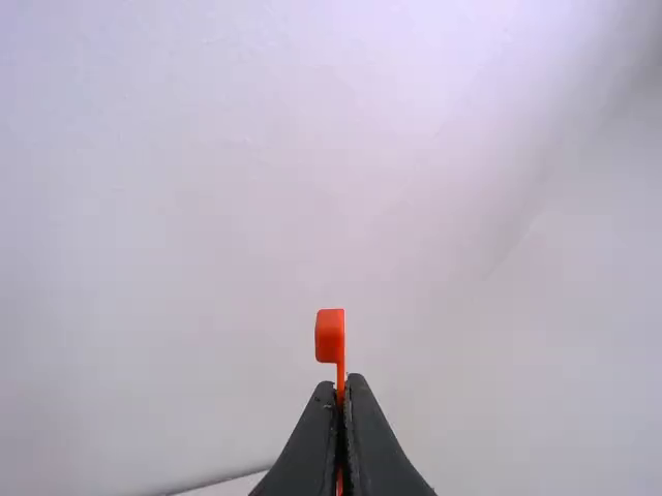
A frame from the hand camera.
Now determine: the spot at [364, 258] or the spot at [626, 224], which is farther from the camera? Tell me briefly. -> Looks like the spot at [626, 224].
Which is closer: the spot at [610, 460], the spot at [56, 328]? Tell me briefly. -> the spot at [56, 328]
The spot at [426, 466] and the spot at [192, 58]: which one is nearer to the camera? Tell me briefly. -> Should be the spot at [192, 58].
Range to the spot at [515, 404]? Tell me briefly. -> 83.9 centimetres from the camera.
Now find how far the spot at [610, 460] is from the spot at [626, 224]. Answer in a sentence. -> It's about 44.2 centimetres.
